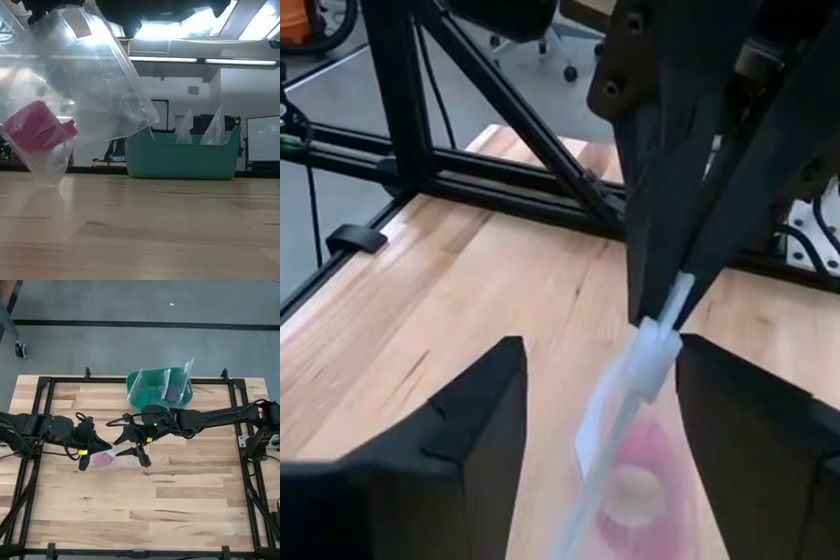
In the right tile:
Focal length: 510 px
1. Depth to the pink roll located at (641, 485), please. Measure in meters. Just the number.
0.330
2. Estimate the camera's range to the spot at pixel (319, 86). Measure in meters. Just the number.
2.473
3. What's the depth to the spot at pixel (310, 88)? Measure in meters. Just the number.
2.455
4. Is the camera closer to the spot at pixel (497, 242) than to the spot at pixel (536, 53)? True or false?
True.
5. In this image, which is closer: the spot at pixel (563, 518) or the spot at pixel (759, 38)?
spot at pixel (759, 38)
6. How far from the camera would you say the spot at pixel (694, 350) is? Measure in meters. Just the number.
0.096
